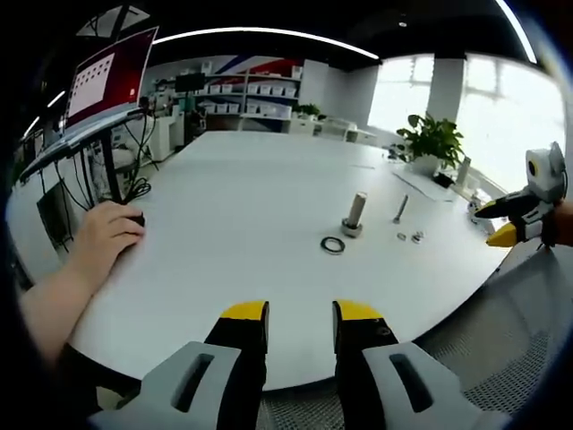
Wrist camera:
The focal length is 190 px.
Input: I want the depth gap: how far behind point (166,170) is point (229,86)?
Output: Point (229,86) sits 3302 millimeters further back.
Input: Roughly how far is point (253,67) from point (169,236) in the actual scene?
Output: 5270 millimeters or so.
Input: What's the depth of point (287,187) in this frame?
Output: Its depth is about 409 millimeters.
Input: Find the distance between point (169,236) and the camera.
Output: I'd estimate 224 millimeters.
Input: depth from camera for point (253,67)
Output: Close to 3644 millimeters.
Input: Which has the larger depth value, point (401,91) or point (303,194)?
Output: Point (401,91) is deeper.
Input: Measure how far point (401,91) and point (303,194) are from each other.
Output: Around 3750 millimeters, point to point.
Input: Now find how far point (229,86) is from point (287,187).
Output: I get 4949 millimeters.
